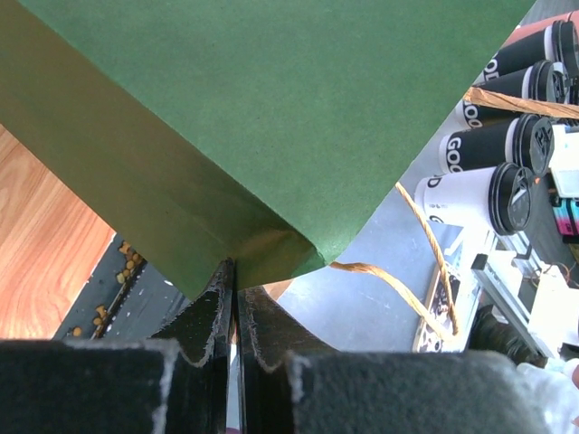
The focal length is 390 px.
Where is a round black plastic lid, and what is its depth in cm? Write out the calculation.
Location: (509, 196)
Endpoints: (506, 234), (513, 164)
Size in pixels = √((513 − 506)² + (234 − 164)²) = 70 px
True size ≈ 8.4 cm
Distance from the camera = focal length × true size / size in pixels = 390 × 8.4 / 70 = 46.8 cm
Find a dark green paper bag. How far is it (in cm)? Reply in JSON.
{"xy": [232, 119], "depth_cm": 9.8}
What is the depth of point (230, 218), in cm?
10.8
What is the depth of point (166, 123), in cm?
9.6
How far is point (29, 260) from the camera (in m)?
0.273
